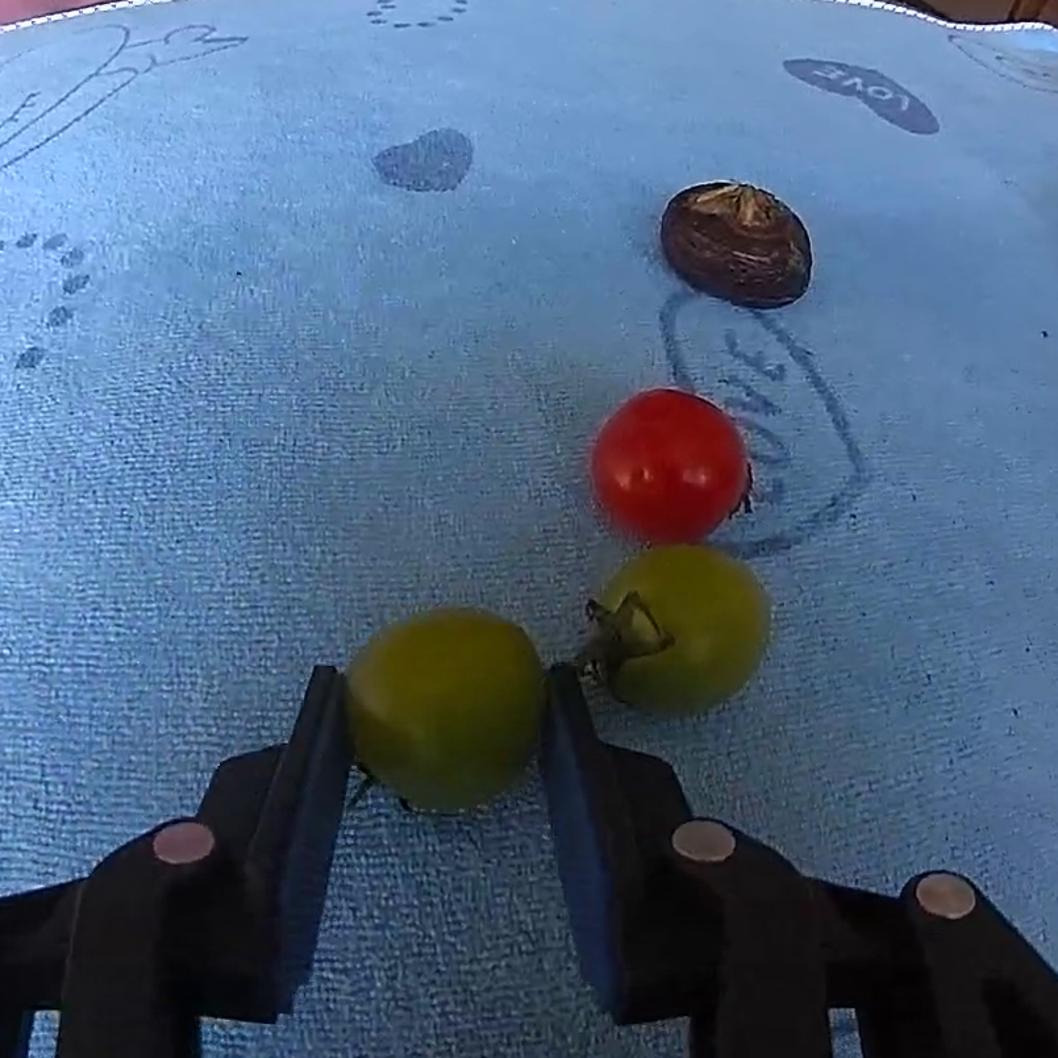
gripper aperture needed for the red tomato near <666, 459>? Report lengths in cm.

about 2.9 centimeters

What's the grasp width for the green tomato near <448, 691>? Report lengths in cm.

about 2.7 centimeters

Need depth of the blue cloth near <119, 358> from the camera. Report lengths in cm.

about 17.9 centimeters

Length of the straight line joining the dark brown fruit near <732, 240> and the red tomato near <666, 459>? Report lengths in cm.

about 8.0 centimeters

